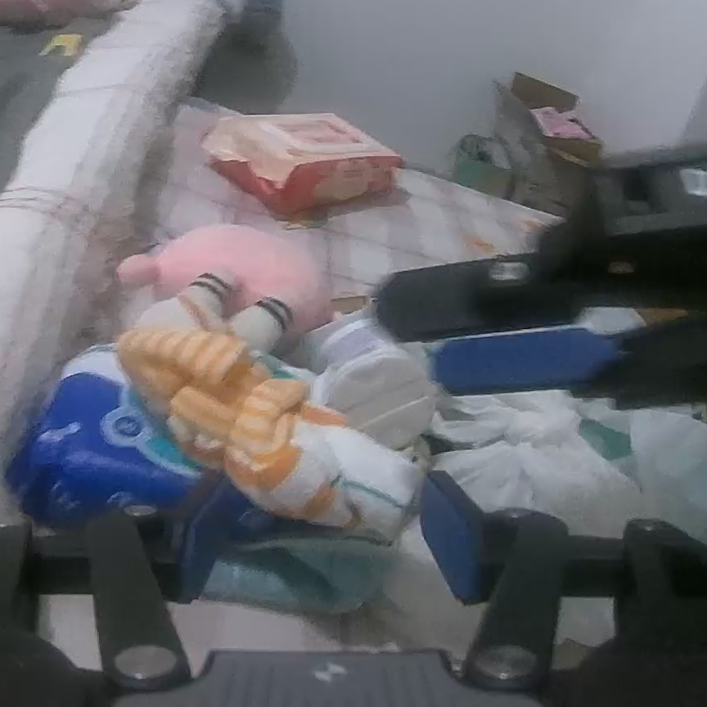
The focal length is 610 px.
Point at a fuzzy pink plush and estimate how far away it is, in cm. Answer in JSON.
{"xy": [264, 265], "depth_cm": 32.7}
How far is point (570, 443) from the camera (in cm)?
25.7
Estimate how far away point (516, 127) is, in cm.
189.2
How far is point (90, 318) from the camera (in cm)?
30.9
